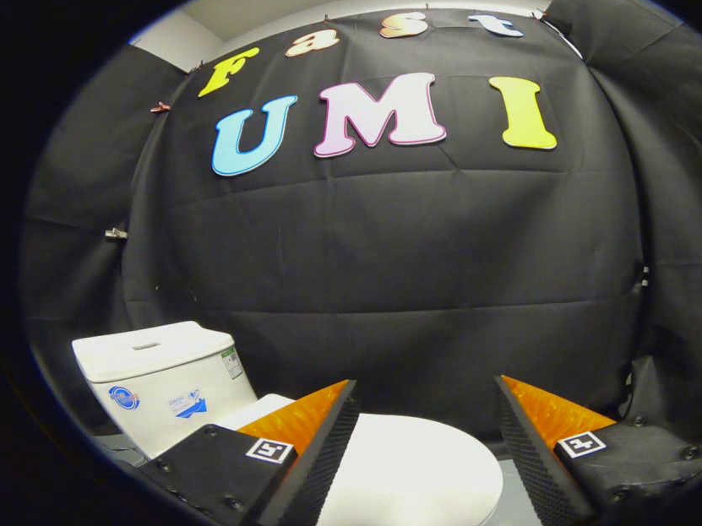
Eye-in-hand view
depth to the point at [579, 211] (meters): 0.473
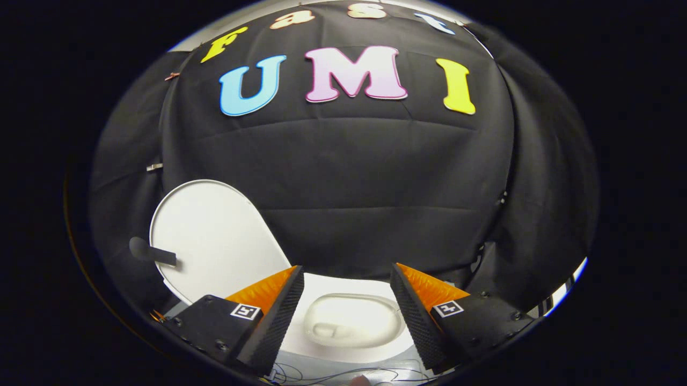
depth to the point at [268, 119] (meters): 0.492
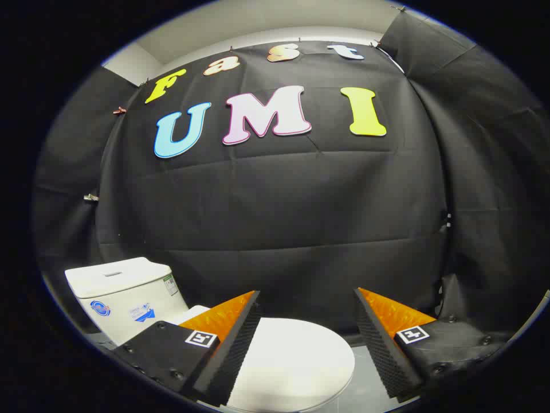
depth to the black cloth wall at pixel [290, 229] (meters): 0.608
